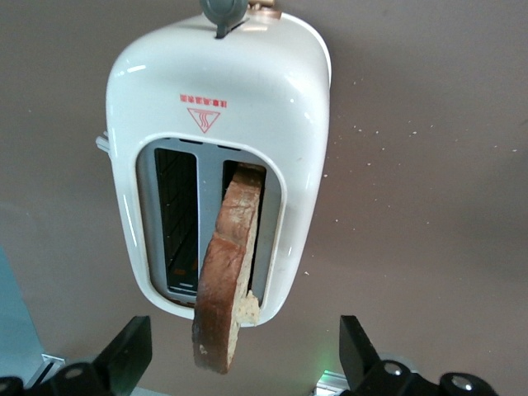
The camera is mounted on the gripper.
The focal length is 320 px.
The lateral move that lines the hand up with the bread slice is 9mm left.
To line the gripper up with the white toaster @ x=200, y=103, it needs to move 22mm left.
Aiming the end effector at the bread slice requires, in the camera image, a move up.
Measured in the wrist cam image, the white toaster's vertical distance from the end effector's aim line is 111mm up.
